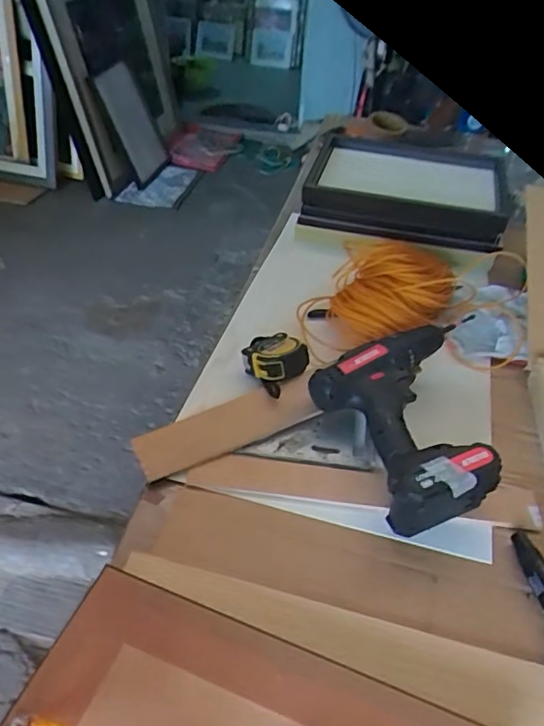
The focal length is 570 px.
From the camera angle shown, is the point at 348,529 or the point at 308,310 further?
the point at 308,310

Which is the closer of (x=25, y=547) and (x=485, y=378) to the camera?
(x=485, y=378)

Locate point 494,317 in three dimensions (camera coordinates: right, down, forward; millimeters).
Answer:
(306, -62, 785)

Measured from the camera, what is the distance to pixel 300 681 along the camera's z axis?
42.9 centimetres

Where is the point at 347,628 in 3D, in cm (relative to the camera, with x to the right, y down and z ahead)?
(6.4, 22.7, 48.9)

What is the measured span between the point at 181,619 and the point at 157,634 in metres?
0.021

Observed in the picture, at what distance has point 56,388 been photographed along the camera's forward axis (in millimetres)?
1743

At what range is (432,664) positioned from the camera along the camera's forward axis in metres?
0.469

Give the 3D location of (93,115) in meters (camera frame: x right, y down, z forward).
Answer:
(-0.817, -1.129, 2.619)

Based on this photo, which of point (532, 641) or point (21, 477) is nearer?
point (532, 641)

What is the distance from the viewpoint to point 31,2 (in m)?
2.384

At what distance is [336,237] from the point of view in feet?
3.093

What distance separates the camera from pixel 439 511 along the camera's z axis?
0.537 m

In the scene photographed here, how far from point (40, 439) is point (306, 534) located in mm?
1248

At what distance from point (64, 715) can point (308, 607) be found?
20.4 centimetres

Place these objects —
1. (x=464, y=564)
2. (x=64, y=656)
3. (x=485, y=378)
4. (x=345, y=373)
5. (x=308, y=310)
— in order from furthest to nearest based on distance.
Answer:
(x=308, y=310)
(x=485, y=378)
(x=345, y=373)
(x=464, y=564)
(x=64, y=656)

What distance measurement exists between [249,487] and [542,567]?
0.283 m

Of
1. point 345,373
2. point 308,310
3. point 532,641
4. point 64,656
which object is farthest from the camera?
point 308,310

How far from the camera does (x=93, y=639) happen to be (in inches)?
17.64

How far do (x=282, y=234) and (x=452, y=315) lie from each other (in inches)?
13.81

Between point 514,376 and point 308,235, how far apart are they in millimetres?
409

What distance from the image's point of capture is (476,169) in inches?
40.04

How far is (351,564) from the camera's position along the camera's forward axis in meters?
0.532
